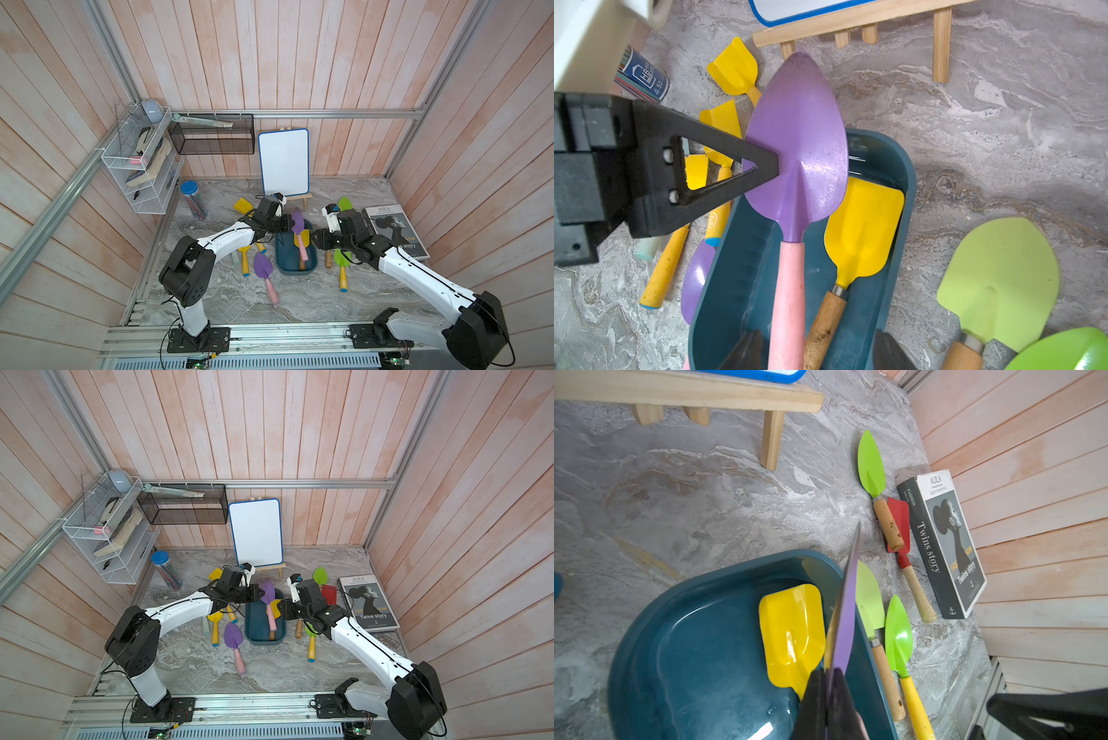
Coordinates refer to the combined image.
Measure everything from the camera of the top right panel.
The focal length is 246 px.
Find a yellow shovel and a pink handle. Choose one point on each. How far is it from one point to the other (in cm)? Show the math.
Yellow shovel: at (862, 224), depth ~ 24.8 cm
Pink handle: at (786, 313), depth ~ 16.5 cm
Gap across the image ~ 8.2 cm
Depth gap = 24.8 - 16.5 = 8.3 cm
Total distance = sqrt(gap across the image**2 + depth gap**2) = sqrt(8.2**2 + 8.3**2) = 11.7 cm
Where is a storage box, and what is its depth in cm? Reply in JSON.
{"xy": [740, 274], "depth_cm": 26.8}
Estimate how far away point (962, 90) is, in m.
0.262
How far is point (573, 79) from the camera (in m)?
0.108
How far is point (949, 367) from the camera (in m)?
0.188
